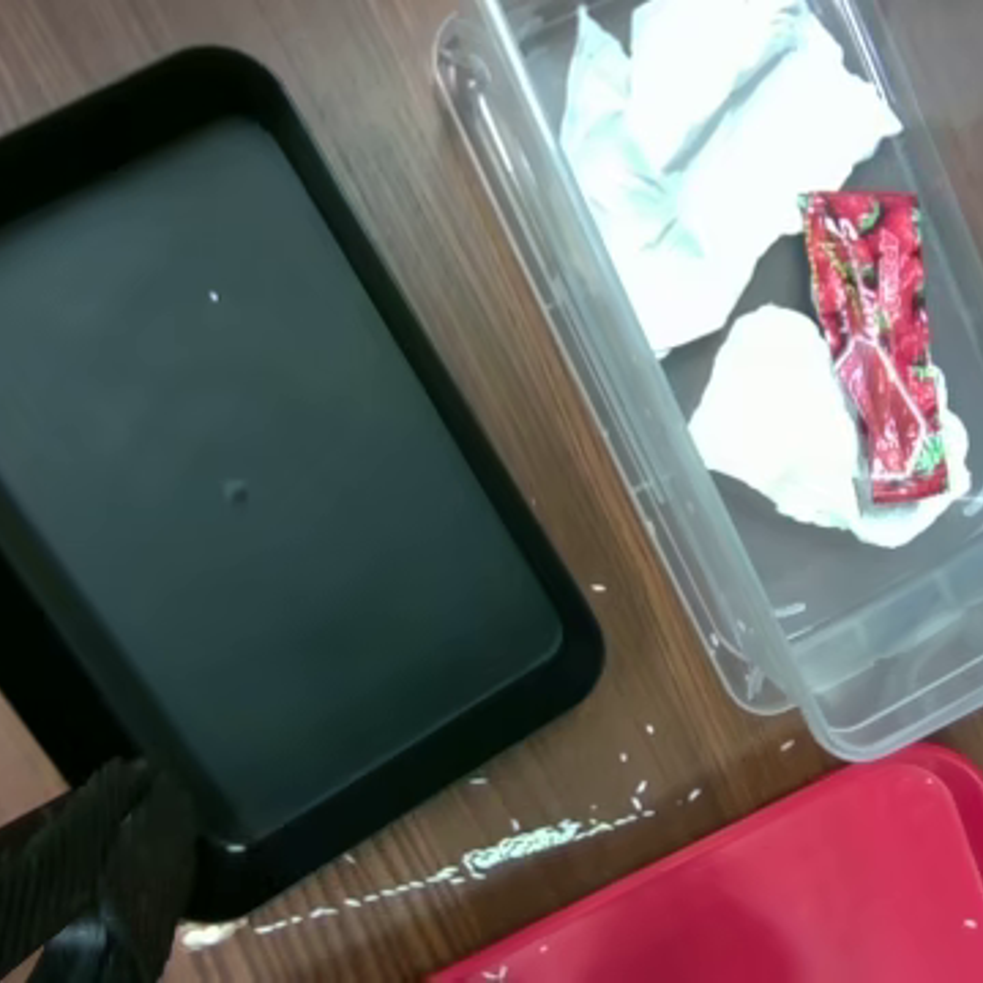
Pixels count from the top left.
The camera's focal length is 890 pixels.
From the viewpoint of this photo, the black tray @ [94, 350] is 33.1 centimetres away.
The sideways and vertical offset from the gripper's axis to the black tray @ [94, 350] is 19.5 centimetres left and 2.5 centimetres down.
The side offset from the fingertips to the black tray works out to 19.5 centimetres left.
